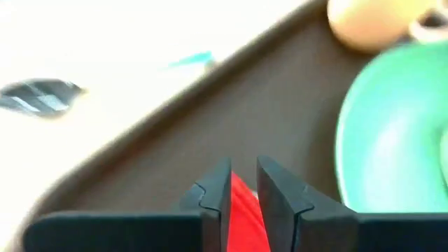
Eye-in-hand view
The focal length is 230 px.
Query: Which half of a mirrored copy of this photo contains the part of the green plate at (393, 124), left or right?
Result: left
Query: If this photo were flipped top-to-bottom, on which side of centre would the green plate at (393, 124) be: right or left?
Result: right
